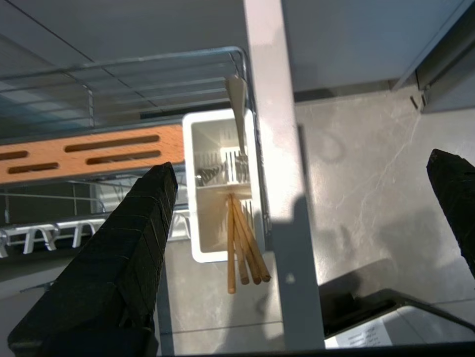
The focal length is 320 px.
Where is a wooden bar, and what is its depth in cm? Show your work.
Location: (73, 158)
Endpoints: (70, 137), (75, 175)
Apparent size = sqrt((75 - 70)^2 + (175 - 137)^2) = 38 px
Real size ≈ 4.2 cm
Depth = focal length * real size / apparent size = 320 * 4.2 / 38 = 35.4 cm
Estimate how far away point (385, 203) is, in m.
0.873
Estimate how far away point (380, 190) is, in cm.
87.5
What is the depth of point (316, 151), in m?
0.890
